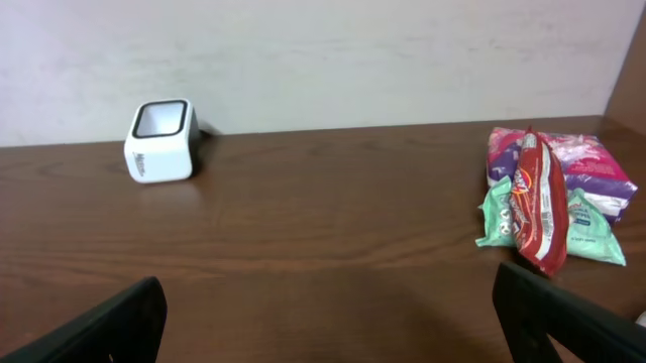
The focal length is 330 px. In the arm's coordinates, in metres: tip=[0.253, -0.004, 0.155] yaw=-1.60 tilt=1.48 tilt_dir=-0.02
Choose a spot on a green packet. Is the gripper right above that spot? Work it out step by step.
Green packet: pixel (593, 243)
Spot straight below the gripper: below the picture
Gap right in the picture ≈ 0.248 m
Gap up in the picture ≈ 0.171 m
Picture right, in the arm's axes = (cos(yaw), sin(yaw)) = (cos(-1.60), sin(-1.60)) = (-0.029, -1.000)
Picture up, in the arm's axes = (-sin(yaw), cos(yaw)) = (1.000, -0.029)
Move = gap right · picture right + gap up · picture up = 0.248 · (-0.029, -1.000) + 0.171 · (1.000, -0.029) = (0.164, -0.253) m
Goal = tip + move = (0.253, -0.004) + (0.164, -0.253) = (0.417, -0.257) m
Length of the move = √(0.164² + (-0.253)²) = 0.302 m
Lined up (within 0.02 m)? 0.302 ≥ 0.02, so no
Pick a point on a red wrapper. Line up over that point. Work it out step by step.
Red wrapper: pixel (539, 192)
Spot straight below the gripper: below the picture
Gap right in the picture ≈ 0.201 m
Gap up in the picture ≈ 0.197 m
Picture right, in the arm's axes = (cos(yaw), sin(yaw)) = (cos(-1.60), sin(-1.60)) = (-0.029, -1.000)
Picture up, in the arm's axes = (-sin(yaw), cos(yaw)) = (1.000, -0.029)
Move = gap right · picture right + gap up · picture up = 0.201 · (-0.029, -1.000) + 0.197 · (1.000, -0.029) = (0.191, -0.207) m
Goal = tip + move = (0.253, -0.004) + (0.191, -0.207) = (0.444, -0.211) m
Length of the move = √(0.191² + (-0.207)²) = 0.282 m
Already lined up (within 0.02 m)? 0.282 ≥ 0.02, so no
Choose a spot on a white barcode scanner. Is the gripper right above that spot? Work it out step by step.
White barcode scanner: pixel (163, 139)
Spot straight below the gripper: below the picture
Gap right in the picture ≈ -0.222 m
Gap up in the picture ≈ 0.349 m
Picture right, in the arm's axes = (cos(yaw), sin(yaw)) = (cos(-1.60), sin(-1.60)) = (-0.029, -1.000)
Picture up, in the arm's axes = (-sin(yaw), cos(yaw)) = (1.000, -0.029)
Move = gap right · picture right + gap up · picture up = -0.222 · (-0.029, -1.000) + 0.349 · (1.000, -0.029) = (0.355, 0.212) m
Goal = tip + move = (0.253, -0.004) + (0.355, 0.212) = (0.608, 0.208) m
Length of the move = √(0.355² + 0.212²) = 0.413 m
Lined up (within 0.02 m)? 0.413 ≥ 0.02, so no
